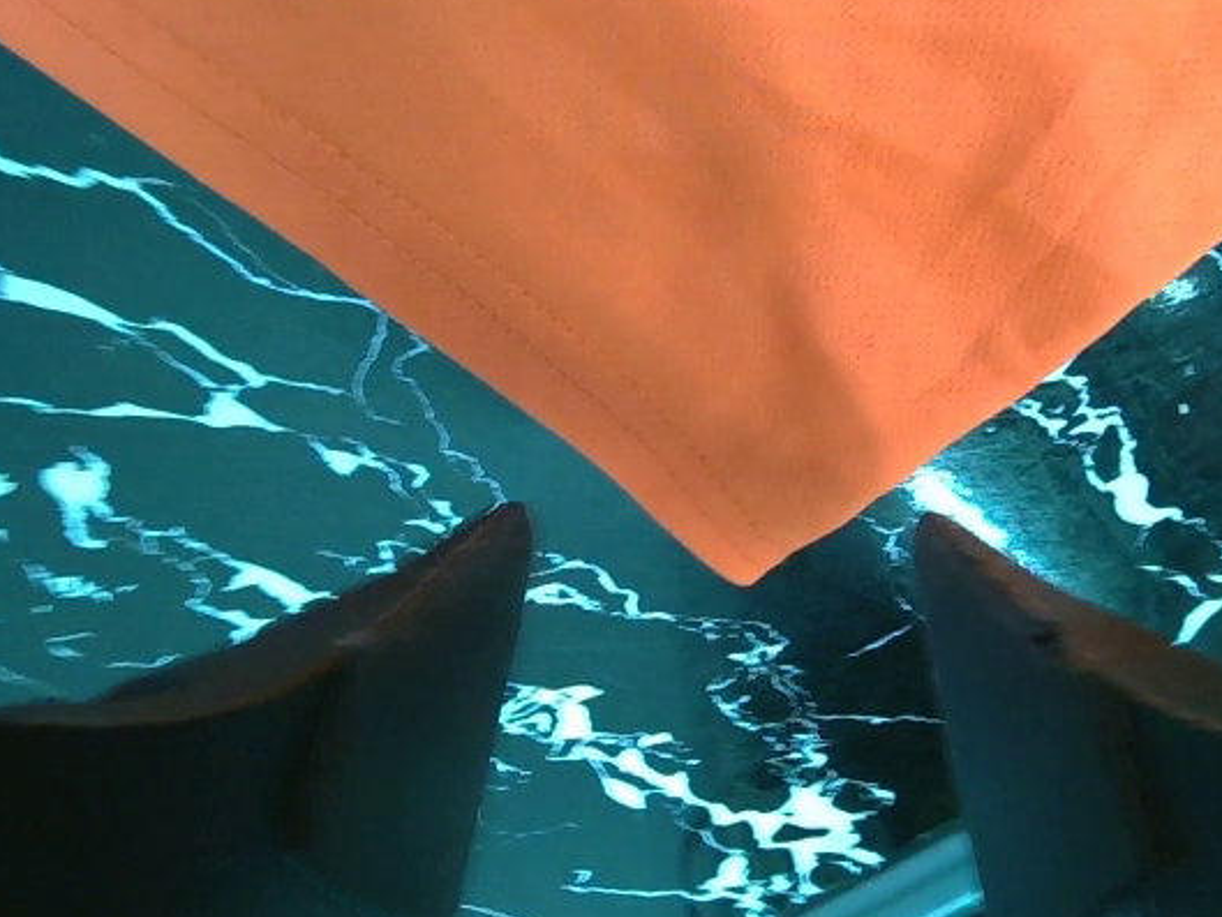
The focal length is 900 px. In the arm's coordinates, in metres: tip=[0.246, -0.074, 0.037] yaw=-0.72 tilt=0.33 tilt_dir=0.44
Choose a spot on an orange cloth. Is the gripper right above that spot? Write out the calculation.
Orange cloth: pixel (763, 160)
Where the gripper would land: (707, 459)
Gap right in the image ≈ 0.009 m
Gap up in the image ≈ 0.055 m
Image right, in the arm's axes = (cos(yaw), sin(yaw)) = (cos(-0.72), sin(-0.72)) = (0.752, -0.659)
Image up, in the arm's axes = (-sin(yaw), cos(yaw)) = (0.659, 0.752)
Move = gap right × image right + gap up × image up = 0.009 × (0.752, -0.659) + 0.055 × (0.659, 0.752) = (0.043, 0.035) m
Target = tip + move = (0.246, -0.074) + (0.043, 0.035) = (0.289, -0.039) m
Length of the move = √(0.043² + 0.035²) = 0.055 m
Lined up (within 0.02 m)? 0.055 ≥ 0.02, so no
